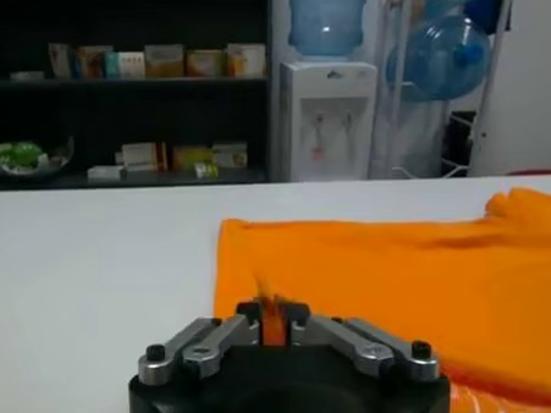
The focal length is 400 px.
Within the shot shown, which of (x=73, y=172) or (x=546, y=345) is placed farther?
(x=73, y=172)

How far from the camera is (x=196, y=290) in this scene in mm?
357

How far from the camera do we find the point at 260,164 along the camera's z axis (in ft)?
5.638

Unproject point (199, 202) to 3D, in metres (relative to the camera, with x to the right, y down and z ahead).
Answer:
(-0.102, -0.006, 0.536)

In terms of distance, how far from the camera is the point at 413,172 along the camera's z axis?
6.377 ft

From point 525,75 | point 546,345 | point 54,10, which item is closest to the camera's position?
point 546,345

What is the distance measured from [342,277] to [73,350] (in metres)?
0.229

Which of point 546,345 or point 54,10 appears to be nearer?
point 546,345

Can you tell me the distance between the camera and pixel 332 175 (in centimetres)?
153.5

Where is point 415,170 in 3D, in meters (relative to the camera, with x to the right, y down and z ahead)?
(0.658, -0.168, 1.940)

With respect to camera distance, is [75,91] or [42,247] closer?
[42,247]

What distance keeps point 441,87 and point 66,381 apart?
1.449m

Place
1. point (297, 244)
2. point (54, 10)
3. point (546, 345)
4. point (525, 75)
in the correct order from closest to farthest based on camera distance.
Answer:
point (546, 345)
point (297, 244)
point (54, 10)
point (525, 75)

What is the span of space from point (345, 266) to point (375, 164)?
1.467 meters

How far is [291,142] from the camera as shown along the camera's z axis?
144.5 cm

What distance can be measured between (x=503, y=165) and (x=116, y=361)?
6.984ft

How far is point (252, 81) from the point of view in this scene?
4.710 feet

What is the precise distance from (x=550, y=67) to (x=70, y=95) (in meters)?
2.065

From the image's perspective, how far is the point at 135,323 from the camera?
0.314m

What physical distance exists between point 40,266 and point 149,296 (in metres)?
0.131

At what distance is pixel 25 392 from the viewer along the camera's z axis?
0.250 metres

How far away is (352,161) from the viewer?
151.8cm

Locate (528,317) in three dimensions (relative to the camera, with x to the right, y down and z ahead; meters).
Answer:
(0.197, 0.086, 0.321)
